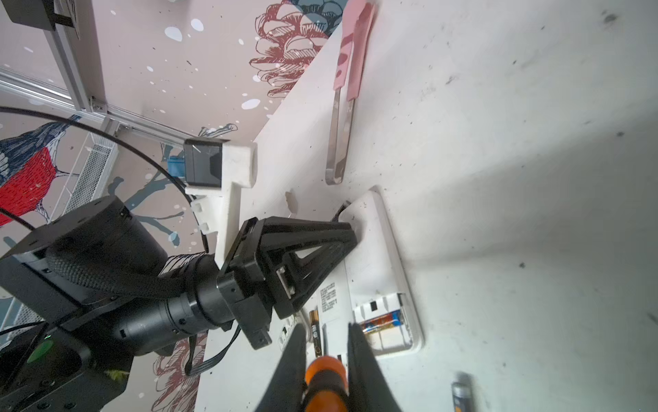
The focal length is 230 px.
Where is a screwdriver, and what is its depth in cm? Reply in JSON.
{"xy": [326, 378], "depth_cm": 6.5}
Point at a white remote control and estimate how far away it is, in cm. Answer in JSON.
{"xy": [377, 256], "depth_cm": 19.0}
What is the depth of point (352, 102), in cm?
29.7
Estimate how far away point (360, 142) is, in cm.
27.3
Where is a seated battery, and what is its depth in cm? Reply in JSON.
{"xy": [382, 318], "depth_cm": 17.4}
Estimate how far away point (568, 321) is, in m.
0.110
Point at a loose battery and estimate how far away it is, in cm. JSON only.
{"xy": [314, 332], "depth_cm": 24.8}
